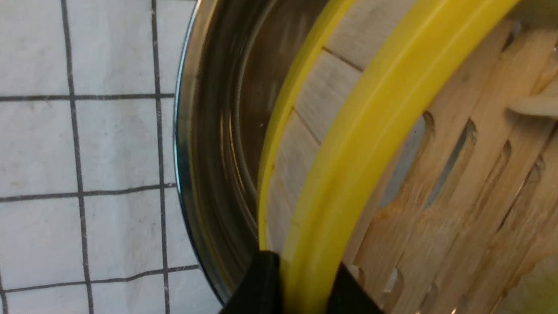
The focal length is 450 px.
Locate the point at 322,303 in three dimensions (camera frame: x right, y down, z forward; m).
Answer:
(0.008, 0.028, 0.086)

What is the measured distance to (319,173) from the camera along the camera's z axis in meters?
0.076

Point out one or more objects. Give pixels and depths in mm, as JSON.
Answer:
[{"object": "yellow-rimmed bamboo-slat steamer", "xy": [374, 128], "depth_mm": 71}]

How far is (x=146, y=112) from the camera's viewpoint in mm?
225

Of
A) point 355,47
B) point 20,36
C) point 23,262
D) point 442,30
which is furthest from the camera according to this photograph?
point 23,262

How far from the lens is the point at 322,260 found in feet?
0.265

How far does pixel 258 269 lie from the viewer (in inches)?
3.95

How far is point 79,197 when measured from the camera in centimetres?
22.3

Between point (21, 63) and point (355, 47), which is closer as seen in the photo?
point (355, 47)

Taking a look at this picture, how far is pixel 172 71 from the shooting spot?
225mm

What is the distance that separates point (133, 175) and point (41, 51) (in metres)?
0.069

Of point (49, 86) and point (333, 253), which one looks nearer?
point (333, 253)

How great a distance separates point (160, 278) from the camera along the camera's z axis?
248mm

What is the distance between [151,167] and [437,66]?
0.187 m

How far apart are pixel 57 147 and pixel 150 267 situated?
0.257 feet

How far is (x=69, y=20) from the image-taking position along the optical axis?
204 mm

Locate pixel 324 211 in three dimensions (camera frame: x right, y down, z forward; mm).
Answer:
(8, 9, 76)

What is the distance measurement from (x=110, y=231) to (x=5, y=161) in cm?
5.8
